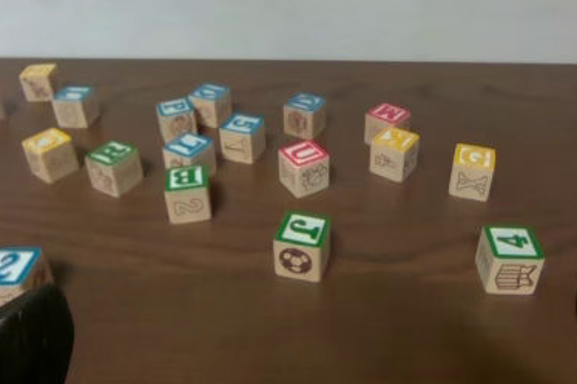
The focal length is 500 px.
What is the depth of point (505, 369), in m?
0.27
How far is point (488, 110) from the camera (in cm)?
51.4
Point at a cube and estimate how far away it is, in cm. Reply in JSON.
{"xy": [304, 159], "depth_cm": 38.5}
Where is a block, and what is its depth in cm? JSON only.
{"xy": [509, 258], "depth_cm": 29.5}
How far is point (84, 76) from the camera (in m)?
0.59
